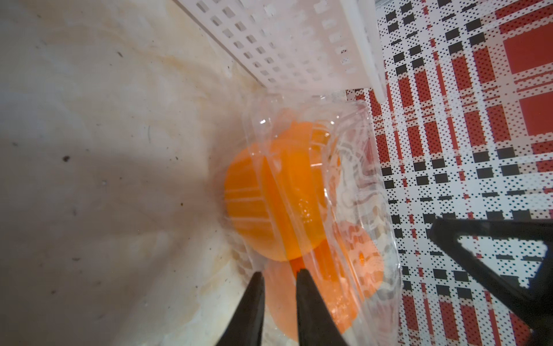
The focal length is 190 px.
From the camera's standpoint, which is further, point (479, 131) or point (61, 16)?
point (479, 131)

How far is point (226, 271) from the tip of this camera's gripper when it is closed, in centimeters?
5.8

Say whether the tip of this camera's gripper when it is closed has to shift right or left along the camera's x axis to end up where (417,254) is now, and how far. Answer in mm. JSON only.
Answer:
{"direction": "right", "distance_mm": 311}

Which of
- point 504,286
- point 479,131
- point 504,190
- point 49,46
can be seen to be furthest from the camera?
point 479,131

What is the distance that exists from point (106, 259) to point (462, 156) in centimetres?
56.0

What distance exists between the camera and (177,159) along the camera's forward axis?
0.119m

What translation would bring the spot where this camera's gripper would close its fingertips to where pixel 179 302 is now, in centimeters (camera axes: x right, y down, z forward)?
(-5.6, 1.8, 1.3)

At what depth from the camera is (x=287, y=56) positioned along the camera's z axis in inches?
5.87

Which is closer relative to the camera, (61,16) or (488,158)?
(61,16)

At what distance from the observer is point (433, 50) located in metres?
0.442

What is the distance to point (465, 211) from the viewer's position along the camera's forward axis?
1.300 ft

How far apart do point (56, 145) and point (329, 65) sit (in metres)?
0.157

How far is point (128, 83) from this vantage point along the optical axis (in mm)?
103

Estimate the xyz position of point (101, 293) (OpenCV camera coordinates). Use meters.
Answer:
(-0.077, 0.049, 0.084)

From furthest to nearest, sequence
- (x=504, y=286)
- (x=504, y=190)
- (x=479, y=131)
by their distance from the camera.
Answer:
(x=479, y=131) > (x=504, y=190) > (x=504, y=286)

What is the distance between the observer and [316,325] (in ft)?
0.205

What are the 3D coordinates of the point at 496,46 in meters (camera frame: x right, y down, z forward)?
(0.431, -0.231, 0.384)

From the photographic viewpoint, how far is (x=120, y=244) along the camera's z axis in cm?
9.1

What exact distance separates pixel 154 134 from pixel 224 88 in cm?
7.1

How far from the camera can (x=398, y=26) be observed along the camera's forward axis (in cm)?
48.6

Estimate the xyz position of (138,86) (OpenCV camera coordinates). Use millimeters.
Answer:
(-77, -43, 106)

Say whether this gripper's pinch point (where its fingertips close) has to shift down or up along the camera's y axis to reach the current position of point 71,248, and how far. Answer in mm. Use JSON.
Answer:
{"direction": "up", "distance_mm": 21}

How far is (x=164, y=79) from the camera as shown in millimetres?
119

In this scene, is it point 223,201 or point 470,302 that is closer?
point 223,201

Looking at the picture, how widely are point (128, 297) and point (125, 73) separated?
0.105 metres

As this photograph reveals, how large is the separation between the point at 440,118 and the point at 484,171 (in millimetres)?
127

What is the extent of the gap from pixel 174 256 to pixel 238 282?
55 mm
